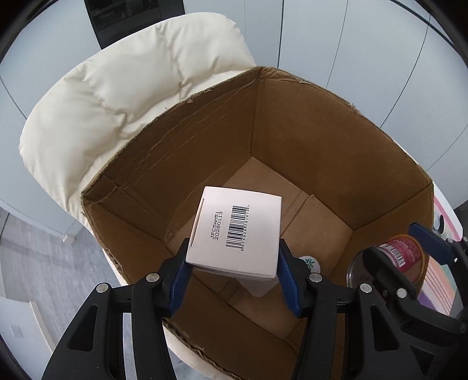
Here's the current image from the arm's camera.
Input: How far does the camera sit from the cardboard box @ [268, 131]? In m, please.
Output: 0.299 meters
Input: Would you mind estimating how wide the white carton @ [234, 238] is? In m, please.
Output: 0.050 meters
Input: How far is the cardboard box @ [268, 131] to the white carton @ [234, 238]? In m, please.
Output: 0.253 meters
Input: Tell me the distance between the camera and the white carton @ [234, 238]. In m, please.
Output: 0.097 meters
